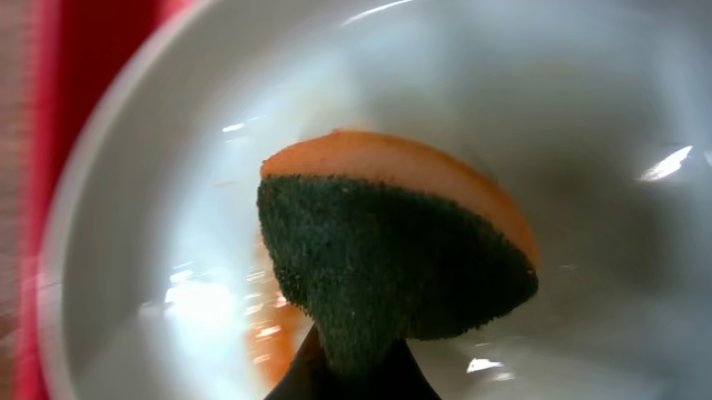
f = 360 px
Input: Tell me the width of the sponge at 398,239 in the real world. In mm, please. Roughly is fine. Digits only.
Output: 54
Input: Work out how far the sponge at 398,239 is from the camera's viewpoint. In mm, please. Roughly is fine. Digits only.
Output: 69
